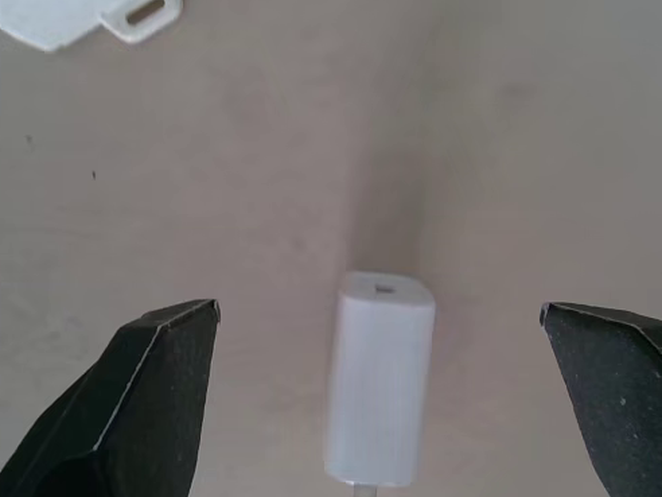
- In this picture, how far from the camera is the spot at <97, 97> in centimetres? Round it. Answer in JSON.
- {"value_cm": 15}
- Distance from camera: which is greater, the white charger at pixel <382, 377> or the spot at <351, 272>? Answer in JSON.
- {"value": "spot at <351, 272>"}
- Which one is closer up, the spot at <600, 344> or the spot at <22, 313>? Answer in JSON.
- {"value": "spot at <600, 344>"}
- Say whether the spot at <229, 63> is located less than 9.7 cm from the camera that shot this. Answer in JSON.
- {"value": false}
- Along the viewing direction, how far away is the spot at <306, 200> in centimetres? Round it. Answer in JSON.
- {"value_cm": 15}
